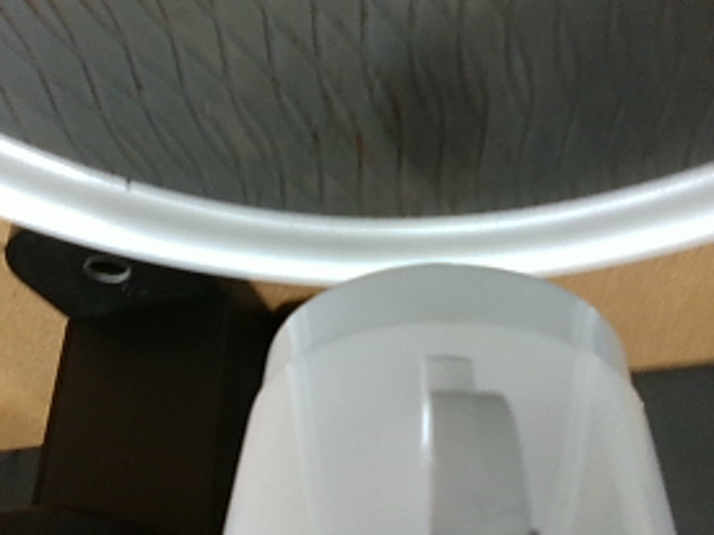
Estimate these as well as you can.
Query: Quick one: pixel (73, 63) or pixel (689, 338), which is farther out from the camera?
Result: Pixel (689, 338)
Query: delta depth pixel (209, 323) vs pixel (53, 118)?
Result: 34.8 cm
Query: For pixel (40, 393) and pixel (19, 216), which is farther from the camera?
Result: Pixel (40, 393)
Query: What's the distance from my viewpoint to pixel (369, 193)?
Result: 20.0 cm
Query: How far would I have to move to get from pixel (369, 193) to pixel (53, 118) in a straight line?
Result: 7.4 cm
